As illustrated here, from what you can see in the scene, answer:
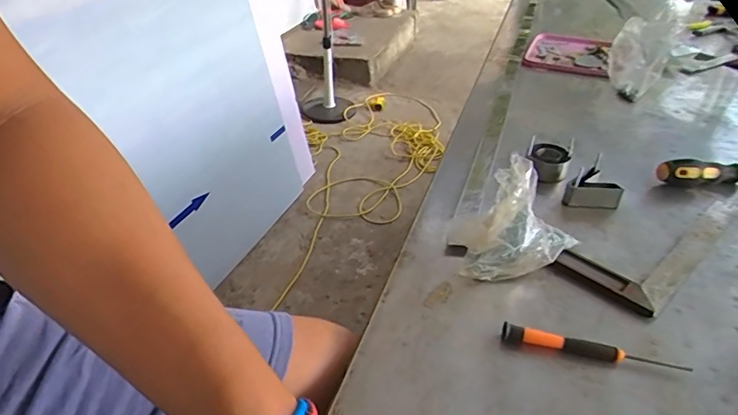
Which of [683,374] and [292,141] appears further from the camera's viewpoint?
[292,141]

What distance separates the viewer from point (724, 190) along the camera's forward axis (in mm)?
666

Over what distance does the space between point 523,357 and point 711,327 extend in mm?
172

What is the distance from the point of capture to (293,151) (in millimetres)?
1885

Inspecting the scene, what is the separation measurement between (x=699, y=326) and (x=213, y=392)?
42.0 cm

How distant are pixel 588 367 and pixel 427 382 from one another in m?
0.134

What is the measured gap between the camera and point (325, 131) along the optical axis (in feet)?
7.929

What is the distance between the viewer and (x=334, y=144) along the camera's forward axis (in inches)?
91.39

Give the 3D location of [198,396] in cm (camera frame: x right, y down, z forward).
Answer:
(-8.2, 9.1, 24.1)

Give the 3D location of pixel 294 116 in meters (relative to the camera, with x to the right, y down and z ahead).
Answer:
(-0.289, -0.352, 1.933)

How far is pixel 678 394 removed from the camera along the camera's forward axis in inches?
15.31

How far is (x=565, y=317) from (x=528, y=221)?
9.2 cm

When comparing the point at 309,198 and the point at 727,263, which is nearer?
the point at 727,263

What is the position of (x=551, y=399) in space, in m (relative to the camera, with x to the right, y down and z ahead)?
(0.141, 0.149, 0.388)

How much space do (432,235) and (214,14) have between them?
1.376 m

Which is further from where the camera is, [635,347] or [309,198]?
[309,198]

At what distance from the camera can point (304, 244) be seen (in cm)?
177.3

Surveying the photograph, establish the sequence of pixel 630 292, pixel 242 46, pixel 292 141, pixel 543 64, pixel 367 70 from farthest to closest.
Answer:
1. pixel 367 70
2. pixel 292 141
3. pixel 242 46
4. pixel 543 64
5. pixel 630 292

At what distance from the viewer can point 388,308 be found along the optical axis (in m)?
0.465

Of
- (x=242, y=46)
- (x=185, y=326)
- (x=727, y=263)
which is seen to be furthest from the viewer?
(x=242, y=46)

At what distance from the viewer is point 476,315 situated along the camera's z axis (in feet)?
1.506

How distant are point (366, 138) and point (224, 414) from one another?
88.56 inches

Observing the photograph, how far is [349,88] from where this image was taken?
285.3cm
